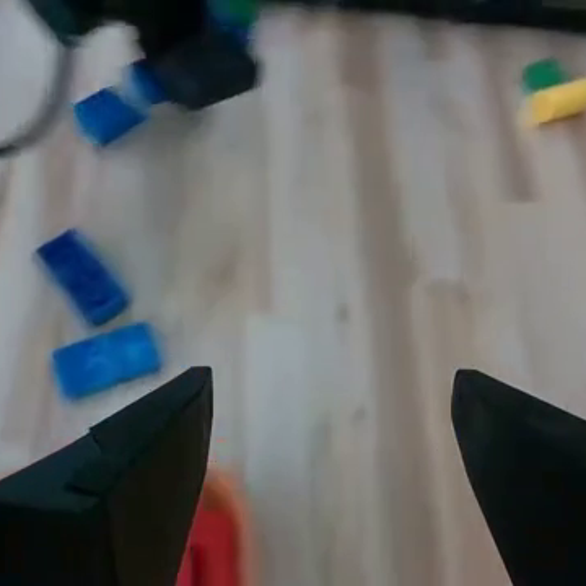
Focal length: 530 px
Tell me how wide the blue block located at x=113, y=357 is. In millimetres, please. Roughly 33 mm.
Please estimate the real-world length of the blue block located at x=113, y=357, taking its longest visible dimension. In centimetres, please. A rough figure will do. Roughly 6 cm.
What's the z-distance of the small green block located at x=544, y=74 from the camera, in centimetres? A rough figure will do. Roughly 49 cm.
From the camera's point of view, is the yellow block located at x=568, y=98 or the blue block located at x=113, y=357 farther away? The yellow block.
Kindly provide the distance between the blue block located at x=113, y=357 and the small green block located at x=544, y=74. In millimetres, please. Roughly 462 mm.
